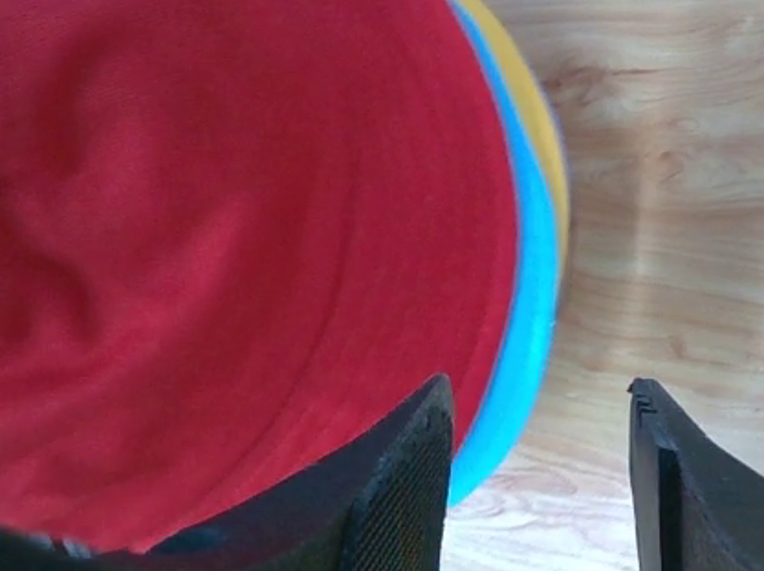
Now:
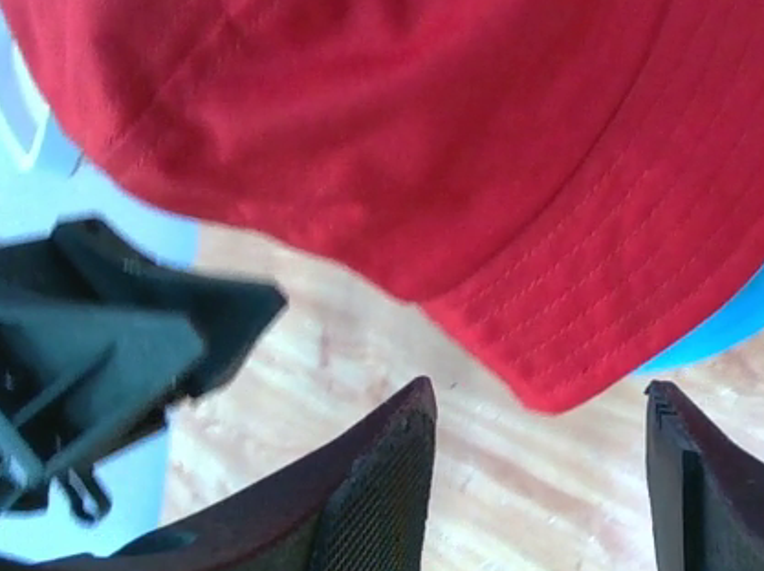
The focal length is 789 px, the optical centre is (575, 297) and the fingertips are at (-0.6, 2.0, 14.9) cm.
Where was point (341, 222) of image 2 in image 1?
[40, 507]
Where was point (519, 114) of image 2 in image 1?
[211, 392]
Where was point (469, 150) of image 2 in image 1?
[166, 429]
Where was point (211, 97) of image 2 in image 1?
out of view
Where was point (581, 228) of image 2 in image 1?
[280, 466]
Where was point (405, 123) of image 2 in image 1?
[97, 422]
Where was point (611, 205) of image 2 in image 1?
[306, 444]
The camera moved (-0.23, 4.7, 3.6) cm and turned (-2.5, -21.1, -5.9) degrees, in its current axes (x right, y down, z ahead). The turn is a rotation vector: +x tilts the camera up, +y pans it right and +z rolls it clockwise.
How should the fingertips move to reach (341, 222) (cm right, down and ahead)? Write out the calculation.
In image 1: (40, 507)
Lens distortion: small
Corrected for the turn = (40, 507) rotated by (2.5, 21.1, 5.9) degrees = (381, 408)
Shift in y = 408 - 222 = 186 px
Pixels from centre = 408 - 297 = 111 px
Depth = (focal length * move down - pixels from centre * move ahead) / shift = (789 * 4.7 - 111 * 3.6) / 186 = (3708.3 - 399.6) / 186 = 3308.7 / 186 = 17.8 cm
Right of the camera = (x - centre x) * depth / focal length = (341 - 575) * 17.8 / 789 = -5.3 cm
Down from the camera = (y - centre y) * depth / focal length = (222 - 297) * 17.8 / 789 = -1.7 cm
Offset = (right, down, depth) - fingertips = (-5.3, -1.7, 17.8) - (-0.6, 2.0, 14.9) = (-4.7, -3.7, 2.9) cm
Between the fingers? no
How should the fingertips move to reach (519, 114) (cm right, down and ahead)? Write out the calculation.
In image 1: (211, 392)
Lens distortion: small
Corrected for the turn = (211, 392) rotated by (2.5, 21.1, 5.9) degrees = (519, 330)
Shift in y = 330 - 114 = 216 px
Pixels from centre = 330 - 297 = 33 px
Depth = (focal length * move down - pixels from centre * move ahead) / shift = (789 * 4.7 - 33 * 3.6) / 216 = (3708.3 - 118.8) / 216 = 3589.5 / 216 = 16.6 cm
Right of the camera = (x - centre x) * depth / focal length = (519 - 575) * 16.6 / 789 = -1.2 cm
Down from the camera = (y - centre y) * depth / focal length = (114 - 297) * 16.6 / 789 = -3.9 cm
Offset = (right, down, depth) - fingertips = (-1.2, -3.9, 16.6) - (-0.6, 2.0, 14.9) = (-0.6, -5.9, 1.7) cm
Between the fingers? no
